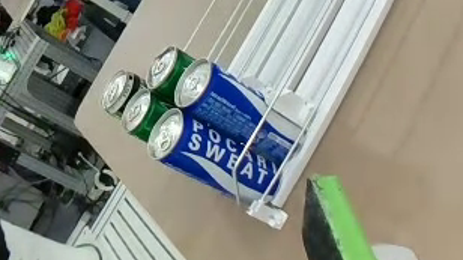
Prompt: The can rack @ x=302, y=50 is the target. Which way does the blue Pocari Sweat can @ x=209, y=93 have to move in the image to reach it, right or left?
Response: right

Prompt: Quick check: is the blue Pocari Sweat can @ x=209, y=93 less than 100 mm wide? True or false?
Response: true

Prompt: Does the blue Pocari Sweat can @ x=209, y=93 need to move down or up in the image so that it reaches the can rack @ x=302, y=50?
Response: up

